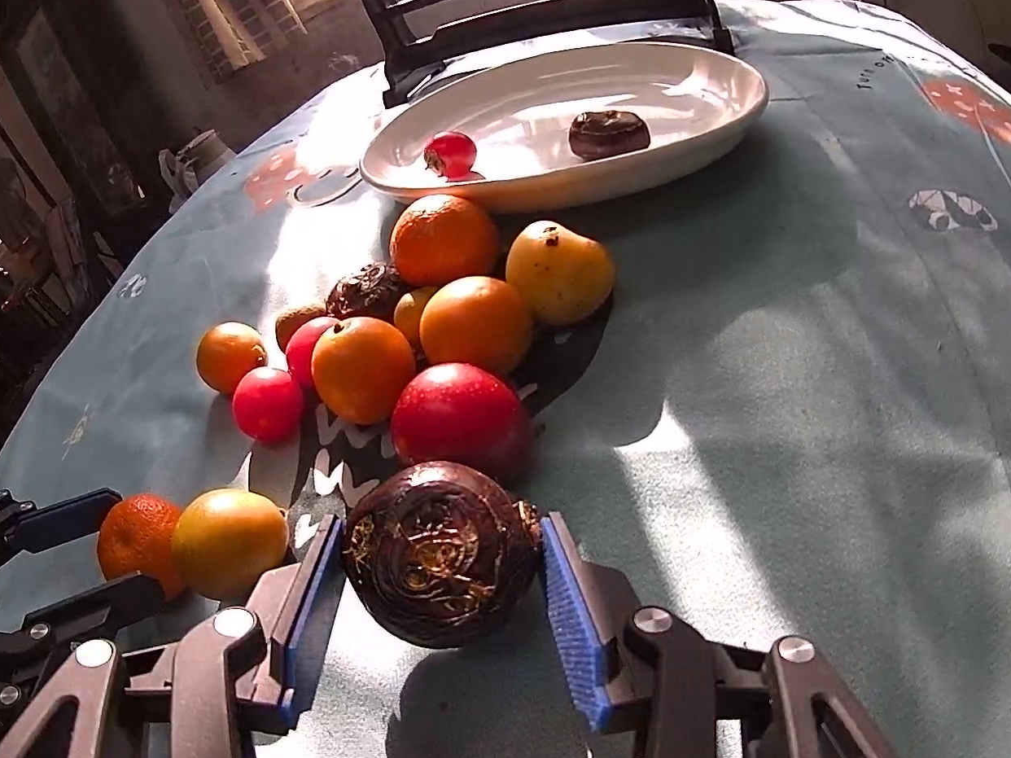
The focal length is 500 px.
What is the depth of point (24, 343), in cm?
235.1
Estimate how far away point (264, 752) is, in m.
0.117
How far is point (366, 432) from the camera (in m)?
0.188
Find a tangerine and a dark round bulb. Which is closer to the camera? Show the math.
Tangerine: pixel (135, 539), depth: about 15.6 cm
Dark round bulb: pixel (441, 567), depth: about 10.4 cm
Compare the depths: 10.4 < 15.6
Closer: dark round bulb
